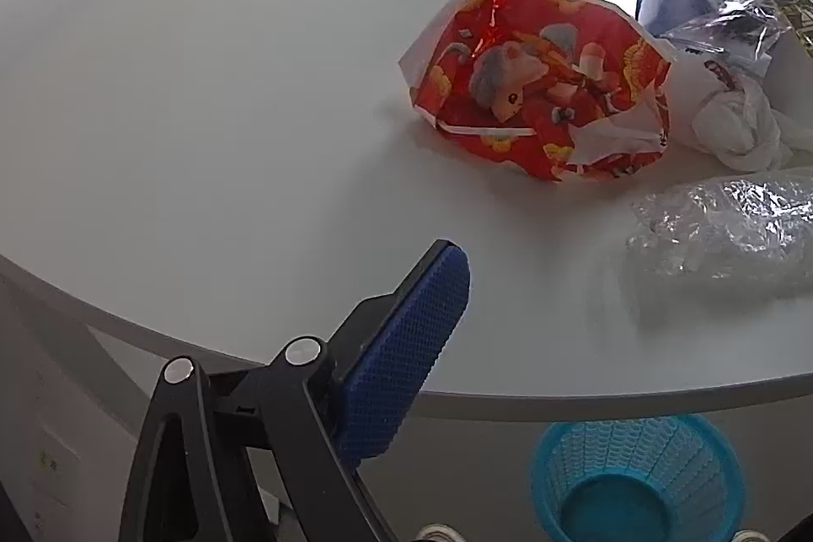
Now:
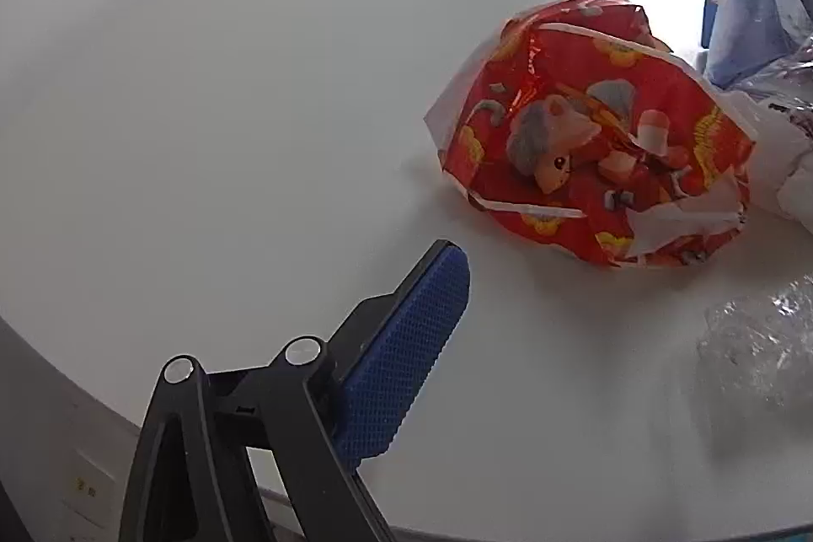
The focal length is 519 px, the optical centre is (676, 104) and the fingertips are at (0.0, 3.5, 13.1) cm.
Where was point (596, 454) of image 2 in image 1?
[542, 322]
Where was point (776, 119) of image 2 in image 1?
[691, 60]
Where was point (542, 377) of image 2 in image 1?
[498, 264]
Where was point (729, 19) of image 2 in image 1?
out of view
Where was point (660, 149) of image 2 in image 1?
[597, 75]
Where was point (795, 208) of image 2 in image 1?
[708, 137]
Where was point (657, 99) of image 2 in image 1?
[595, 36]
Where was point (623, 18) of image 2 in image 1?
out of view
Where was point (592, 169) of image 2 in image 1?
[541, 95]
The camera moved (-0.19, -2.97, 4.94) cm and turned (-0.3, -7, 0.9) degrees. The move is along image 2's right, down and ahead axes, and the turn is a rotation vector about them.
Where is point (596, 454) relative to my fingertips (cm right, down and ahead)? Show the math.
In image 1: (542, 322)
Lens distortion: too large to triangulate
Depth: about 13.7 cm
Right of the camera: about -2.6 cm
Down from the camera: about 11.2 cm
Offset = (right, down, depth) - fingertips = (-2.6, 11.2, 13.7) - (0.0, 3.5, 13.1) = (-2.6, 7.7, 0.6) cm
Between the fingers? no
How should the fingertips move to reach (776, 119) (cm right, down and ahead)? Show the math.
In image 1: (691, 60)
Lens distortion: small
With the camera's turn undone = (691, 60) rotated by (0.3, 7, -0.9) degrees = (754, 56)
Shift in y = 56 - 119 = -63 px
Pixels from centre = 56 - 104 = -48 px
Depth = (focal length * move down - pixels from centre * move ahead) / shift = (519 * (-2.97) - (-48) * 4.94) / (-63) = (-1541.43 - (-237.12)) / (-63) = -1304.31 / (-63) = 20.7 cm
Right of the camera = (x - centre x) * depth / focal length = (776 - 676) * 20.7 / 519 = 4.0 cm
Down from the camera = (y - centre y) * depth / focal length = (119 - 104) * 20.7 / 519 = 0.6 cm
Offset = (right, down, depth) - fingertips = (4.0, 0.6, 20.7) - (0.0, 3.5, 13.1) = (4.0, -2.9, 7.6) cm
Between the fingers? no
